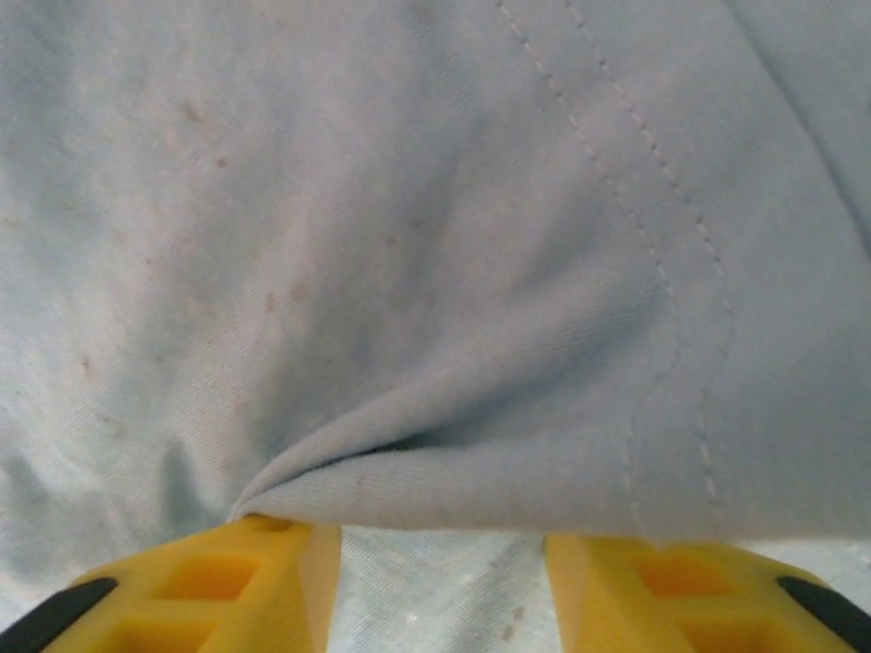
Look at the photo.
Prompt: For pointing straight at the pale blue cloth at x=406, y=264, is the needed shift up or down in the camera frame?
Response: Up, toward the pale blue cloth.

Prompt: Along the approach direction, how far must the gripper still advance to reach the pale blue cloth in cm?
Response: Roughly 0.8cm ahead of the tips.

Prompt: How big is the sideways gap from the hand to the pale blue cloth, and which way in cm?
Response: Should be 0.6cm to the left.

